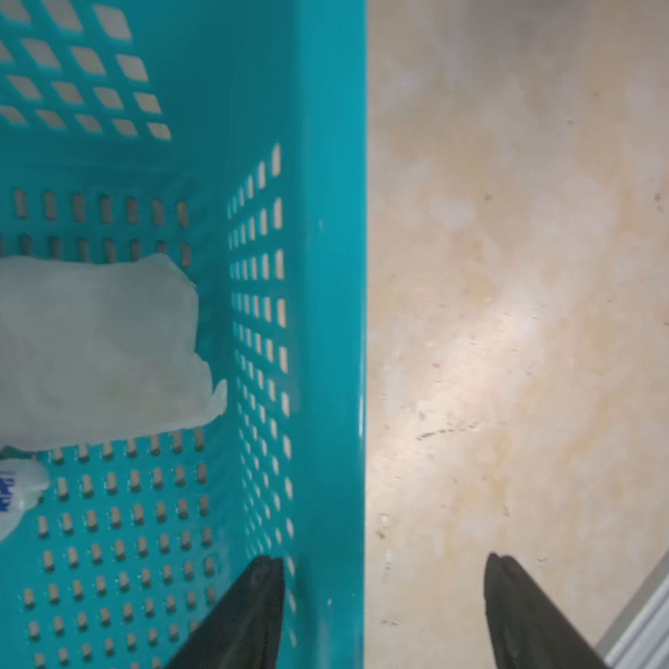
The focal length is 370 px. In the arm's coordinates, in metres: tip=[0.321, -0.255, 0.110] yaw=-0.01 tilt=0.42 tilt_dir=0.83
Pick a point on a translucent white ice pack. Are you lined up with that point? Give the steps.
Translucent white ice pack: at (27, 347)
Going straight down, the gripper lands at: (315, 430)
Offset right in the image ≈ -0.095 m
Offset up in the image ≈ 0.048 m
Image right, in the arm's axes = (cos(yaw), sin(yaw)) = (cos(-0.01), sin(-0.01)) = (1.000, -0.010)
Image up, in the arm's axes = (-sin(yaw), cos(yaw)) = (0.010, 1.000)
Move = offset right × image right + offset up × image up = -0.095 × (1.000, -0.010) + 0.048 × (0.010, 1.000) = (-0.095, 0.049) m
Target = tip + move = (0.321, -0.255) + (-0.095, 0.049) = (0.226, -0.206) m
Distance to move = √((-0.095)² + 0.049²) = 0.107 m
Lined up (within 0.02 m)? 0.107 ≥ 0.02, so no
